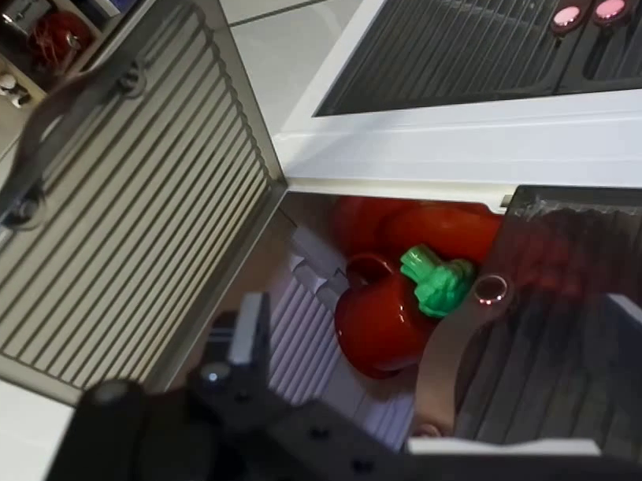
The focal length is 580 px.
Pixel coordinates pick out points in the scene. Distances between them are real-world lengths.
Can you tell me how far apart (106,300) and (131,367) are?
6.6 cm

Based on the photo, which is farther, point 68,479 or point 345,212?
point 345,212

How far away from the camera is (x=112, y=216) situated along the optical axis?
0.975 feet

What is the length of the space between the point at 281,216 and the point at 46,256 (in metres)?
0.239

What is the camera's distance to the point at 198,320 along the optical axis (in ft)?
1.366

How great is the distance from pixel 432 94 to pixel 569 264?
0.169 meters

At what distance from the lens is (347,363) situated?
0.587 meters

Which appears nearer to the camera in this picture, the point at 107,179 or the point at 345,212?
the point at 107,179

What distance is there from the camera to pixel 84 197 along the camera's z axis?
0.275 metres

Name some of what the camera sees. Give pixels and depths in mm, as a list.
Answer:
- red mug (382, 326): 500 mm
- brown strap handle (442, 368): 255 mm

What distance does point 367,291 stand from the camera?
51.9 cm

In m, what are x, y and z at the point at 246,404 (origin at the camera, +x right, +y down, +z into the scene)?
(-0.014, 0.030, 0.105)

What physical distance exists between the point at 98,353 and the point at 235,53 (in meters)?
0.186

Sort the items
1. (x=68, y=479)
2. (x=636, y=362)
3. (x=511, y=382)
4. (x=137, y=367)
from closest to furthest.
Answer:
(x=68, y=479) → (x=636, y=362) → (x=511, y=382) → (x=137, y=367)

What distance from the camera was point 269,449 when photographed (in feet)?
0.300

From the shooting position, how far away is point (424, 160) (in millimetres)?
356

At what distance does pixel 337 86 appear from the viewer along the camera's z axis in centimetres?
47.0

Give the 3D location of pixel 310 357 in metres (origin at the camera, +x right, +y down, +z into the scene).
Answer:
(-0.010, 0.113, 0.558)
